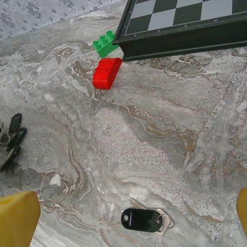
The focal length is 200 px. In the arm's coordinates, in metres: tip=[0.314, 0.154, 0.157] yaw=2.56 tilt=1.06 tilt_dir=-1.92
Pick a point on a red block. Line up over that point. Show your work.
Red block: at (106, 73)
Spot straight below the gripper: (191, 227)
Gap right in the picture ≈ -0.096 m
Gap up in the picture ≈ 0.232 m
Picture right, in the arm's axes = (cos(yaw), sin(yaw)) = (cos(2.56), sin(2.56)) = (-0.836, 0.549)
Picture up, in the arm's axes = (-sin(yaw), cos(yaw)) = (-0.549, -0.836)
Move = gap right · picture right + gap up · picture up = -0.096 · (-0.836, 0.549) + 0.232 · (-0.549, -0.836) = (-0.047, -0.247) m
Goal = tip + move = (0.314, 0.154) + (-0.047, -0.247) = (0.267, -0.093) m
Length of the move = √((-0.047)² + (-0.247)²) = 0.251 m
Lined up before the move (within 0.02 m)? 0.251 ≥ 0.02, so no
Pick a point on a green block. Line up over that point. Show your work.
Green block: at (105, 43)
Spot straight below the gripper: (191, 227)
Gap right in the picture ≈ -0.103 m
Gap up in the picture ≈ 0.312 m
Picture right, in the arm's axes = (cos(yaw), sin(yaw)) = (cos(2.56), sin(2.56)) = (-0.836, 0.549)
Picture up, in the arm's axes = (-sin(yaw), cos(yaw)) = (-0.549, -0.836)
Move = gap right · picture right + gap up · picture up = -0.103 · (-0.836, 0.549) + 0.312 · (-0.549, -0.836) = (-0.085, -0.317) m
Goal = tip + move = (0.314, 0.154) + (-0.085, -0.317) = (0.229, -0.163) m
Length of the move = √((-0.085)² + (-0.317)²) = 0.328 m
Lined up before the move (within 0.02 m)? 0.328 ≥ 0.02, so no
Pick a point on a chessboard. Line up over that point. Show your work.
Chessboard: at (202, 20)
Spot straight below the gripper: (191, 227)
Gap right in the picture ≈ 0.065 m
Gap up in the picture ≈ 0.247 m
Picture right, in the arm's axes = (cos(yaw), sin(yaw)) = (cos(2.56), sin(2.56)) = (-0.836, 0.549)
Picture up, in the arm's axes = (-sin(yaw), cos(yaw)) = (-0.549, -0.836)
Move = gap right · picture right + gap up · picture up = 0.065 · (-0.836, 0.549) + 0.247 · (-0.549, -0.836) = (-0.190, -0.171) m
Goal = tip + move = (0.314, 0.154) + (-0.190, -0.171) = (0.124, -0.017) m
Length of the move = √((-0.190)² + (-0.171)²) = 0.256 m
Lined up before the move (within 0.02 m)? 0.256 ≥ 0.02, so no
